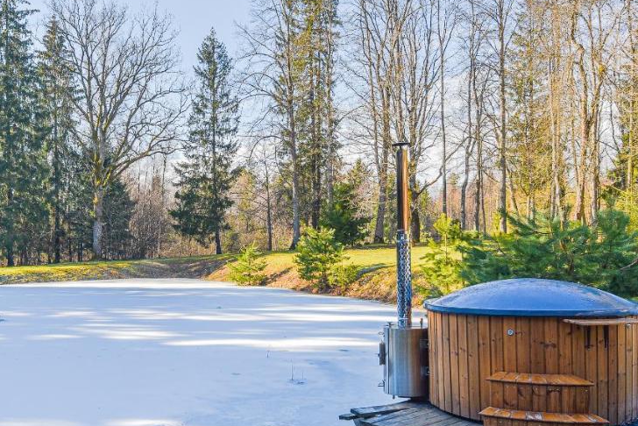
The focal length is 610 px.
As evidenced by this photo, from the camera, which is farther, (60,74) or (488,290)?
(60,74)

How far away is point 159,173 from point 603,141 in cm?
2539

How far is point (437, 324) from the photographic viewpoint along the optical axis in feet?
16.3

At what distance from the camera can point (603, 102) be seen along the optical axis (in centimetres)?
2127

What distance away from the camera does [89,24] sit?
2618 cm

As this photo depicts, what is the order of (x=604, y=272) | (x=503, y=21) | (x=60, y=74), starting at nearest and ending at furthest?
(x=604, y=272), (x=503, y=21), (x=60, y=74)

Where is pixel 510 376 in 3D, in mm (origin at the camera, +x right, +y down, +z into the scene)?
(1270, 1101, 4287)

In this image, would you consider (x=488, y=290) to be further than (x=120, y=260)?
No

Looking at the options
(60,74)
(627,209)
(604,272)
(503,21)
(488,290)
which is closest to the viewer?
(488,290)

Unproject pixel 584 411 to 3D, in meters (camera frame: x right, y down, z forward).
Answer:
(1.67, 1.27, 4.11)

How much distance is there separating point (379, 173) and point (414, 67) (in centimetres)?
409

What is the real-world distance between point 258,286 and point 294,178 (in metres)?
6.64

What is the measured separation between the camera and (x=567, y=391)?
4.12m

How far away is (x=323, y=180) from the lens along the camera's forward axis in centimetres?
2903

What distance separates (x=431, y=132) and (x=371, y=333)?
15.2 m

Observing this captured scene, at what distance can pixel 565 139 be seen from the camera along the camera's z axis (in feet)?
70.6

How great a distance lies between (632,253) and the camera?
634 centimetres

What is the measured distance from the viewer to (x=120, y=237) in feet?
98.3

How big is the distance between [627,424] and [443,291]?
6701mm

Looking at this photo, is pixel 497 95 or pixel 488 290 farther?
pixel 497 95

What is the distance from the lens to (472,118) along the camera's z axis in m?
25.8

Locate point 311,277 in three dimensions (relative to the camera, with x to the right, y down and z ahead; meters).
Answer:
(-0.26, 1.91, 18.23)

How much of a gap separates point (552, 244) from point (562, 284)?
162cm
